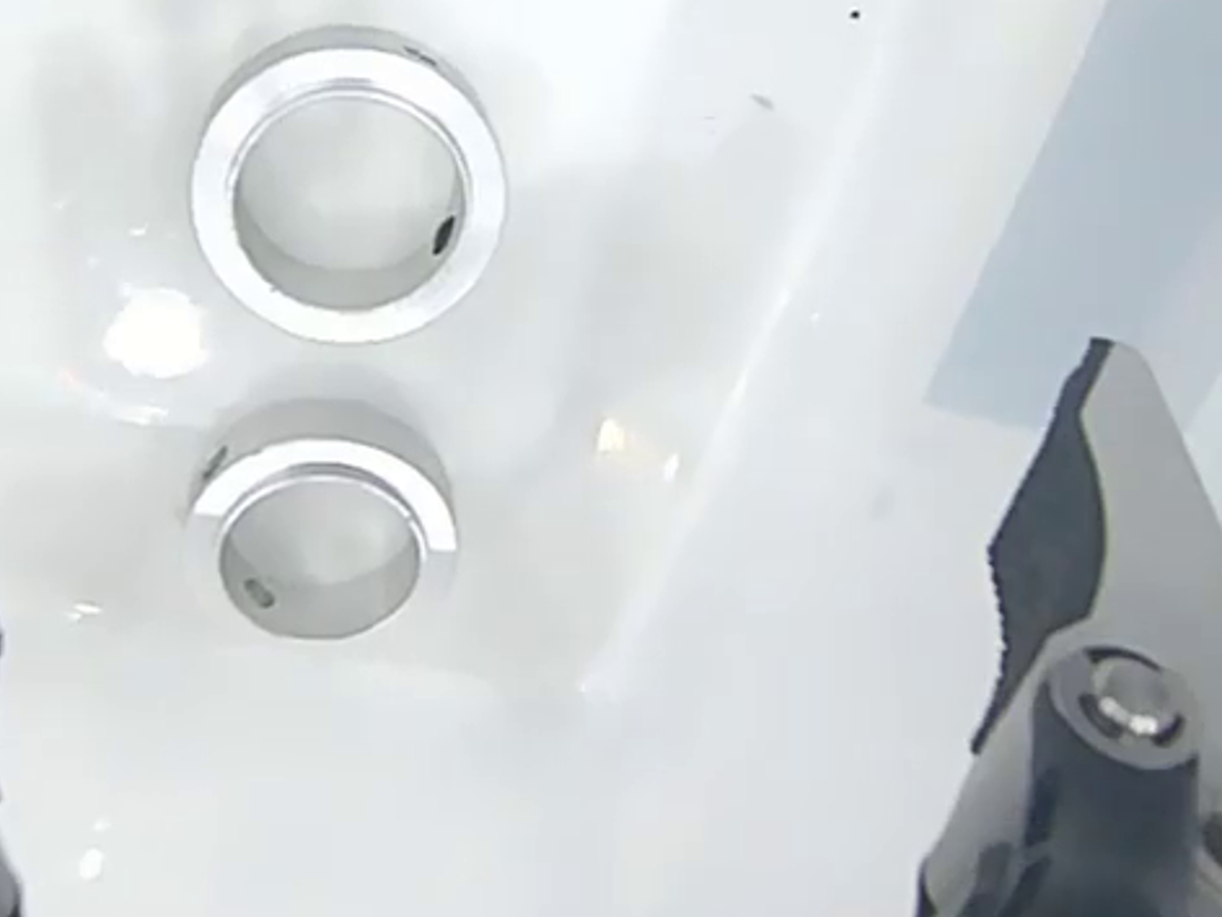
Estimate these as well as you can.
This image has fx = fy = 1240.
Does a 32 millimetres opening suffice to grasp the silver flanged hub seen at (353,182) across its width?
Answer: no
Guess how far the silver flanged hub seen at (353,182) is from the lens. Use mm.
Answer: 203
